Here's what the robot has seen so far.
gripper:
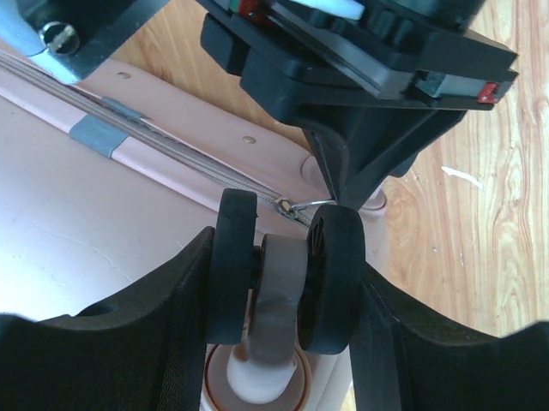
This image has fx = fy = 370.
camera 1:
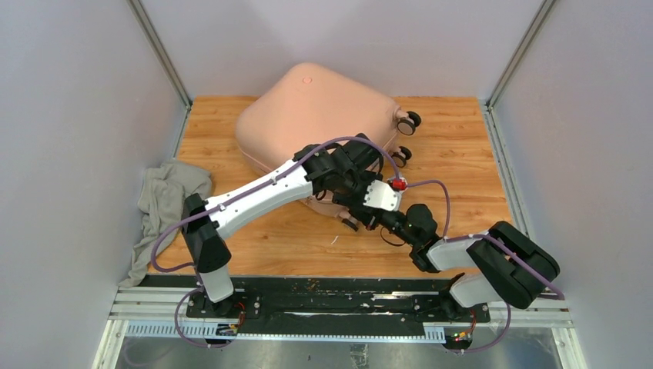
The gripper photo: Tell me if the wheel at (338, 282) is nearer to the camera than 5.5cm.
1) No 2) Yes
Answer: 1)
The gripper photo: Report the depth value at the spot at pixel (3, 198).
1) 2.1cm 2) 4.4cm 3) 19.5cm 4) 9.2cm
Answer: 3)
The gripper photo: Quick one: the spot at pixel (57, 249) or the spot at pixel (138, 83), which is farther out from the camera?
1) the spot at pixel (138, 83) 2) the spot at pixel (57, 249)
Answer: 1)
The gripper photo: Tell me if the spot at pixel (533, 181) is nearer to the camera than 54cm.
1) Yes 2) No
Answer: 1)
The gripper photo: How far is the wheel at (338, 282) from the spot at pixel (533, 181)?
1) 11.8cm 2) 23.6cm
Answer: 2)
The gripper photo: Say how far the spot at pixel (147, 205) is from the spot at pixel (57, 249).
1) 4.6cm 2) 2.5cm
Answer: 1)
